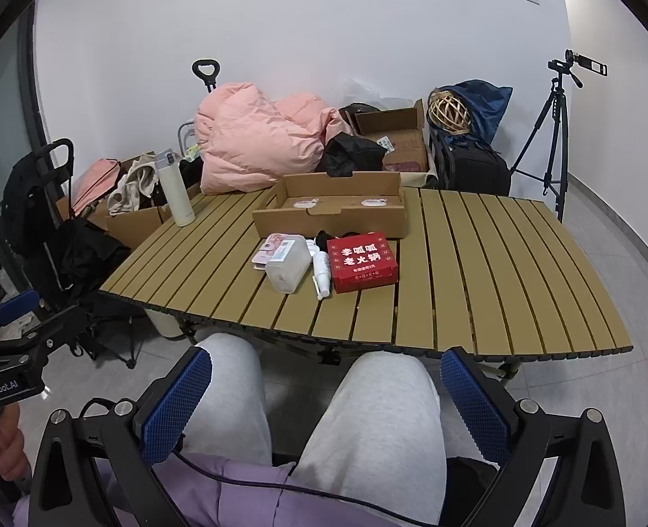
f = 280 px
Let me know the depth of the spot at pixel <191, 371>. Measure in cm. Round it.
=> Looks like 9 cm.
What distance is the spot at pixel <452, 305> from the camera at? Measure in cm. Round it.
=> 39 cm, roughly.
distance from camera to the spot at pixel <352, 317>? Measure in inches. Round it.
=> Roughly 16 in.
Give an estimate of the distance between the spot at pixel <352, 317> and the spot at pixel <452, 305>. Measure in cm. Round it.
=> My estimate is 16 cm.
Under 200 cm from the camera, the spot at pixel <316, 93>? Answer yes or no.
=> Yes
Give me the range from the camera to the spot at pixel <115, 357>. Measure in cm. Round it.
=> The depth is 92 cm.
